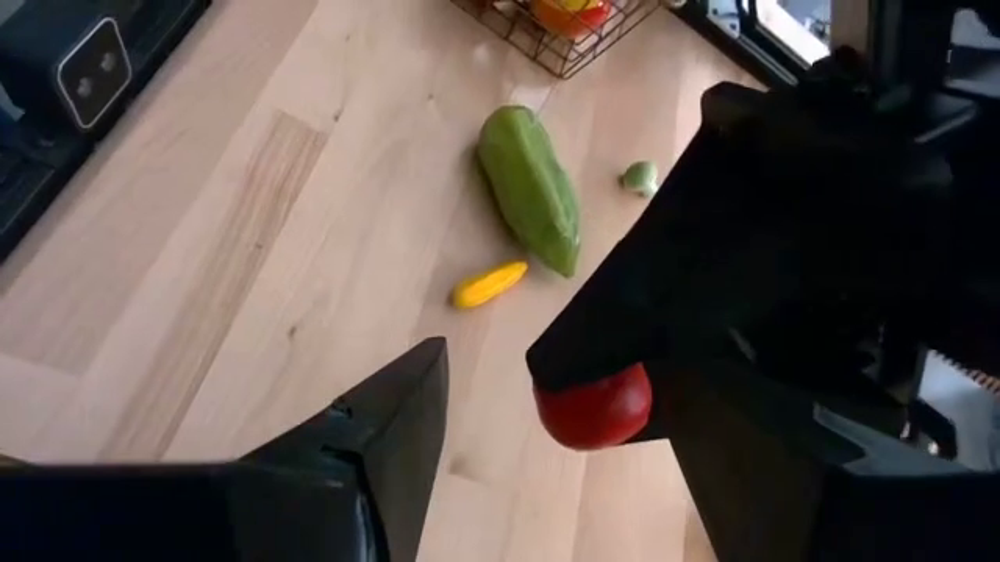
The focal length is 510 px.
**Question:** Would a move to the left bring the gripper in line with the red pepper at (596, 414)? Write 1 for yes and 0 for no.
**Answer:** 0

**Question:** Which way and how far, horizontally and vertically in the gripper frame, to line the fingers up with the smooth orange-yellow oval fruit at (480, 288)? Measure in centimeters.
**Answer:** In the tool frame, pointing the fingers straight at the smooth orange-yellow oval fruit at (480, 288) calls for a shift of 2.2 centimeters to the left and 6.5 centimeters down.

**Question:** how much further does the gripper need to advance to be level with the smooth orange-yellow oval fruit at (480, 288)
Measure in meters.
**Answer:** Estimated 0.215 meters.

